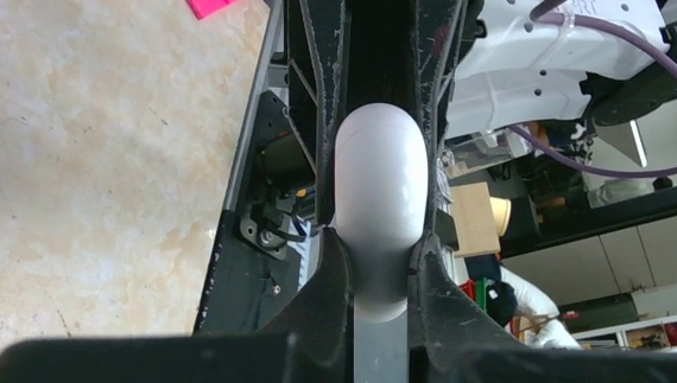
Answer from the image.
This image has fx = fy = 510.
Pixel x=387, y=294 is less than 6.6 cm from camera, true?
Answer: Nope
Given 28 cm, is pixel x=103, y=217 nearer the camera than that?
Answer: Nope
Could you estimate how far pixel x=539, y=223 is from the camera? I need it in centimetres.
Answer: 418.7 cm
80 cm: is pixel x=260, y=209 farther than that from the camera?
Answer: Nope
